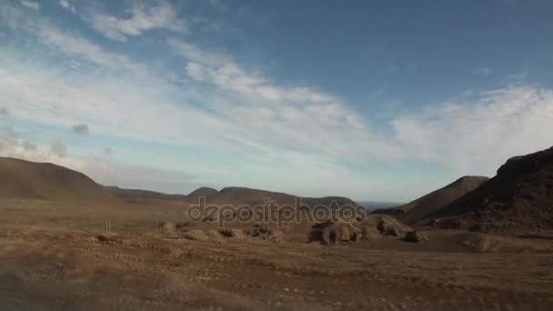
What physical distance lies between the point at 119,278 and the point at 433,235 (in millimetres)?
17717

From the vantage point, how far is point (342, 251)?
17.8 m

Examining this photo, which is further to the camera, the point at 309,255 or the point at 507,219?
the point at 507,219

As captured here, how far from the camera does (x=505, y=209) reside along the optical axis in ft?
101

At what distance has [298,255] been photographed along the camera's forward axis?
15.0 meters

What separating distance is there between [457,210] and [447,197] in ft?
62.3

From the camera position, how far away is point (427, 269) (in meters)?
12.3

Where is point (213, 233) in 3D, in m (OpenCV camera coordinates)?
(-3.38, 4.16, 23.28)

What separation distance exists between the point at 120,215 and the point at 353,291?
46266 mm

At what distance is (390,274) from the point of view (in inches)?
429

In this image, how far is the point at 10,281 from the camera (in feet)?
32.6

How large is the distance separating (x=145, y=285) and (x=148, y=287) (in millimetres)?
183

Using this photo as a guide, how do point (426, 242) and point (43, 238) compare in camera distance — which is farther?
point (426, 242)

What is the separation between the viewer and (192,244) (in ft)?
57.4

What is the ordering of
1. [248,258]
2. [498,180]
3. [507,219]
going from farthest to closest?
[498,180] → [507,219] → [248,258]

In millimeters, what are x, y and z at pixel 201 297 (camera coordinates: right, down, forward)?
(-1434, 2721, 8328)

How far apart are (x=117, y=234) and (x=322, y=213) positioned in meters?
15.9

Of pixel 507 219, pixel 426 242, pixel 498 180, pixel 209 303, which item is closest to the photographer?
pixel 209 303

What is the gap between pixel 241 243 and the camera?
19.5 metres

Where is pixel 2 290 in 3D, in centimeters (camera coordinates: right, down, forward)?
(-571, 281, 908)

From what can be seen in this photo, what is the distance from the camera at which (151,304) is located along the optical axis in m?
7.88

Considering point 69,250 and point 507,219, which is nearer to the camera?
point 69,250

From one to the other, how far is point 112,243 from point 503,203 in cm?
2837
